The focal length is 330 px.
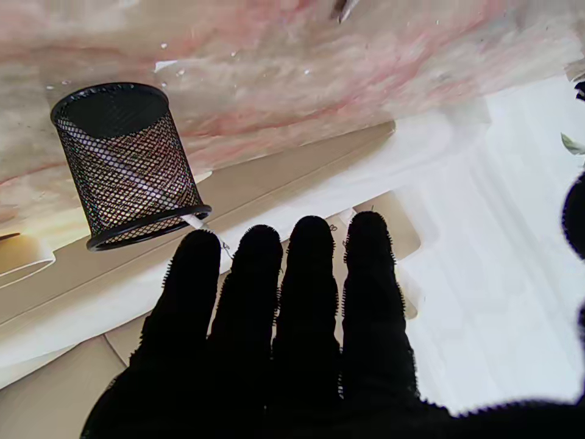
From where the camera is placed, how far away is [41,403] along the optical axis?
16.30 inches

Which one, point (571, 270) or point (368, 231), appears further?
point (571, 270)

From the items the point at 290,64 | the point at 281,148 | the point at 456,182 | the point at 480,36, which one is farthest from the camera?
the point at 456,182

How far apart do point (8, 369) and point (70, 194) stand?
0.223 meters

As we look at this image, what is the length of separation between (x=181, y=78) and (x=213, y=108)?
0.232 feet

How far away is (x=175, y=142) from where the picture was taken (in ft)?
0.900

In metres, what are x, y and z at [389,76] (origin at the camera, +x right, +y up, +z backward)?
(0.118, 0.173, -0.397)

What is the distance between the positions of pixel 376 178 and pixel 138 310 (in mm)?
455

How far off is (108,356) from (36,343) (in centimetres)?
8.3

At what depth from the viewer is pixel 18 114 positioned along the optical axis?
222mm

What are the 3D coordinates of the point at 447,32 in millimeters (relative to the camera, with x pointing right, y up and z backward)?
(157, 189, -329)

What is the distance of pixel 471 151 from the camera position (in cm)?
69.8

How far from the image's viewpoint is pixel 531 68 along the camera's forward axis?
589 mm

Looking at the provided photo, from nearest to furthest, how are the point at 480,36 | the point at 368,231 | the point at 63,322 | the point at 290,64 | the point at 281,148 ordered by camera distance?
the point at 368,231, the point at 290,64, the point at 480,36, the point at 63,322, the point at 281,148

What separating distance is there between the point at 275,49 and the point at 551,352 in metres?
0.756

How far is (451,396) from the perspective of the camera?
56.3 centimetres

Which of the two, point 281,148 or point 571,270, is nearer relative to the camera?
point 281,148

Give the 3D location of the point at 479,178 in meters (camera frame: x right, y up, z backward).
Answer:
(0.394, 0.085, -0.686)

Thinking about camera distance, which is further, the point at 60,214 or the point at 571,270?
the point at 571,270

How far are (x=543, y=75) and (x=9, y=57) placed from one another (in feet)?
2.888

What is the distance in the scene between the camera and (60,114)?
0.227m

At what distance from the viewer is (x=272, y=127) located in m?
0.440

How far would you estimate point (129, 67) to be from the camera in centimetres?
21.4
